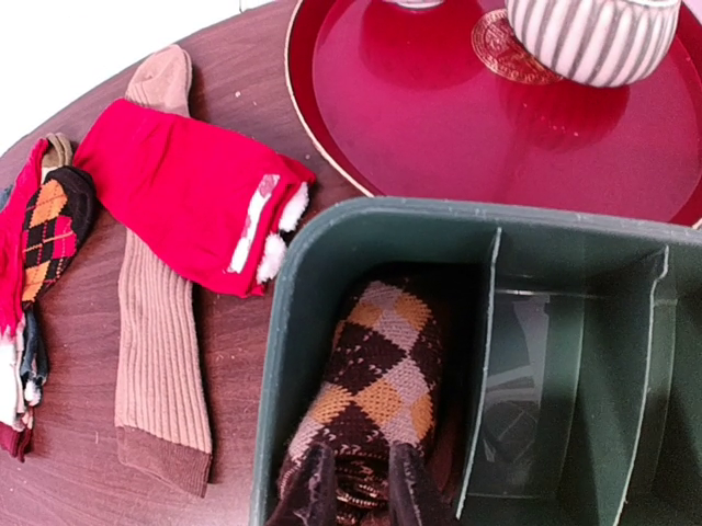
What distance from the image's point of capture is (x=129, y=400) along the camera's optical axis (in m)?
0.198

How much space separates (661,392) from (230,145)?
0.276 meters

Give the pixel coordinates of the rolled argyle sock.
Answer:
(378, 373)

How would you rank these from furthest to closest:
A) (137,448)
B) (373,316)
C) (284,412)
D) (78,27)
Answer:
1. (78,27)
2. (137,448)
3. (373,316)
4. (284,412)

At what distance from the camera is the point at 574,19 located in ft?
0.425

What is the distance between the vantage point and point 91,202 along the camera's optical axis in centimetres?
23.1

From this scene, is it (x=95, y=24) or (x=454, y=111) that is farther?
(x=95, y=24)

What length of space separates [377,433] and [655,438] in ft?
0.527

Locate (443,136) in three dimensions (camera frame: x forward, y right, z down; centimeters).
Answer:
(19.3, 4.8, -6.8)

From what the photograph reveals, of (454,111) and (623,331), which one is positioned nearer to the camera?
(623,331)

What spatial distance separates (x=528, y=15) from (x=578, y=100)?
0.201ft

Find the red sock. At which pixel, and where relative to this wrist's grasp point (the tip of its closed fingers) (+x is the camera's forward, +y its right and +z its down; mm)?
[185, 197], offset (111, -102, -92)

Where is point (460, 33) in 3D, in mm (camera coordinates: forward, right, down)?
(205, 68, -148)

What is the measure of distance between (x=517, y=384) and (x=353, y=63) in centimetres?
20.7

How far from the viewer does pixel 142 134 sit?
0.214 metres

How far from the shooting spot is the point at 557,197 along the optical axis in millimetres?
174

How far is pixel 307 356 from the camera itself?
121 millimetres

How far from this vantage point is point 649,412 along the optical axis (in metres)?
0.140

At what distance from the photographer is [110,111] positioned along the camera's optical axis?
0.252 meters
